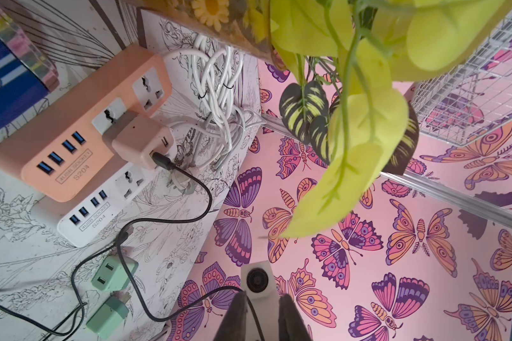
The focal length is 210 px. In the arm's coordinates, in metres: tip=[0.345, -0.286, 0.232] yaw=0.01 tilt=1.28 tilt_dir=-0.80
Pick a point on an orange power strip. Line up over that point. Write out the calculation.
Orange power strip: pixel (69, 143)
Going straight down, the gripper lands: left of the picture
Error right in the picture ≈ 0.033 m
Error up in the picture ≈ -0.048 m
Picture right, in the arm's axes = (cos(yaw), sin(yaw)) = (cos(0.01), sin(0.01)) = (1.000, 0.010)
Picture up, in the arm's axes = (-sin(yaw), cos(yaw)) = (-0.010, 1.000)
Move = error right × picture right + error up × picture up = 0.033 × (1.000, 0.010) + (-0.048) × (-0.010, 1.000) = (0.033, -0.048) m
Target = tip + move = (0.345, -0.286) + (0.033, -0.048) = (0.378, -0.334) m
Length of the move = √(0.033² + (-0.048)²) = 0.058 m
Lined up already (within 0.02 m)? 0.058 ≥ 0.02, so no
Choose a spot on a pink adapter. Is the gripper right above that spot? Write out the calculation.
Pink adapter: pixel (142, 143)
Going straight down, the gripper lands: left of the picture
Error right in the picture ≈ 0.060 m
Error up in the picture ≈ -0.063 m
Picture right, in the arm's axes = (cos(yaw), sin(yaw)) = (cos(0.01), sin(0.01)) = (1.000, 0.010)
Picture up, in the arm's axes = (-sin(yaw), cos(yaw)) = (-0.010, 1.000)
Move = error right × picture right + error up × picture up = 0.060 × (1.000, 0.010) + (-0.063) × (-0.010, 1.000) = (0.061, -0.062) m
Target = tip + move = (0.345, -0.286) + (0.061, -0.062) = (0.406, -0.348) m
Length of the move = √(0.061² + (-0.062)²) = 0.087 m
Lined up (within 0.02 m)? 0.087 ≥ 0.02, so no
